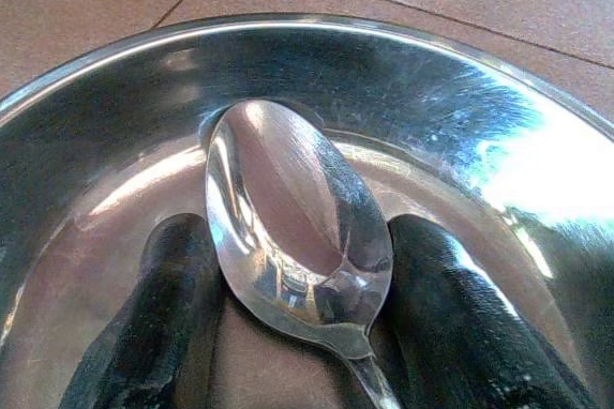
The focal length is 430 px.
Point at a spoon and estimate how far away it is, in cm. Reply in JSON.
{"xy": [303, 244], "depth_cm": 9.7}
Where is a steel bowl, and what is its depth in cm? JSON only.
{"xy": [50, 190], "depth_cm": 10.8}
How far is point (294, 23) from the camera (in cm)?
12.2
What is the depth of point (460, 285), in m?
0.07
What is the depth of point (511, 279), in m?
0.11
